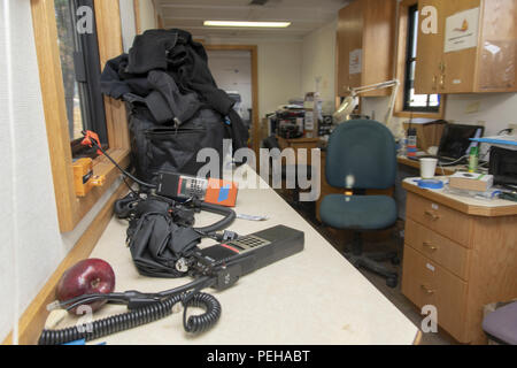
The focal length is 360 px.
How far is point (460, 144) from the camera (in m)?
2.568
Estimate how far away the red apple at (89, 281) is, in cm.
64.5
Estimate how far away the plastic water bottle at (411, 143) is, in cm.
290.6
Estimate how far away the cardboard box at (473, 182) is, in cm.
171.2
